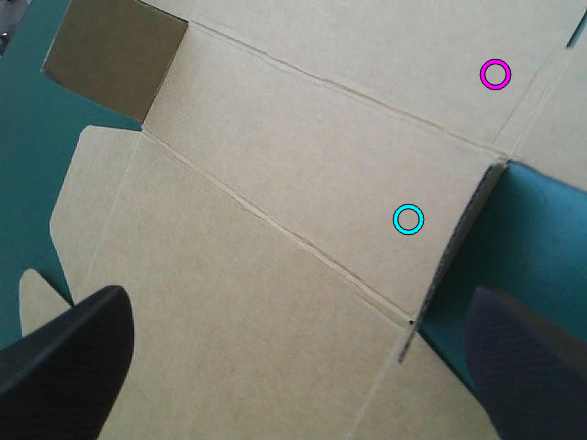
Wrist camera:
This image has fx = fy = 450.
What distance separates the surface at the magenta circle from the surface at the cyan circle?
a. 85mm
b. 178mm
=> a
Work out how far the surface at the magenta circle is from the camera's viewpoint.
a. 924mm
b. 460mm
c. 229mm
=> c
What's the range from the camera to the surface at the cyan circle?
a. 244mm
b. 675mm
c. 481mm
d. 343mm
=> a
